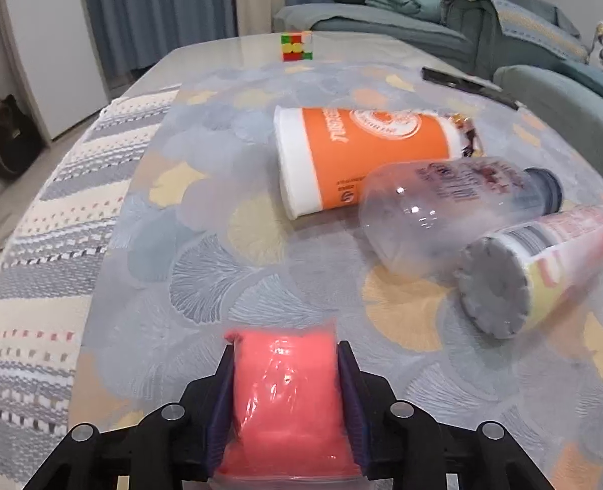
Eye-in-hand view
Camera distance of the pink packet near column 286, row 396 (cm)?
Around 9 centimeters.
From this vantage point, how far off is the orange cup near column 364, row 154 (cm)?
Around 17 centimeters.
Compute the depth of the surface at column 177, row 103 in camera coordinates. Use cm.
Around 35 centimeters.
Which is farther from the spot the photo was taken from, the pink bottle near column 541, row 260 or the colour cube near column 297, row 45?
The colour cube.
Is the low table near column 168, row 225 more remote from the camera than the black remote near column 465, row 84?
Nope.
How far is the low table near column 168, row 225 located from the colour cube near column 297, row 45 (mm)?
Around 463 millimeters.
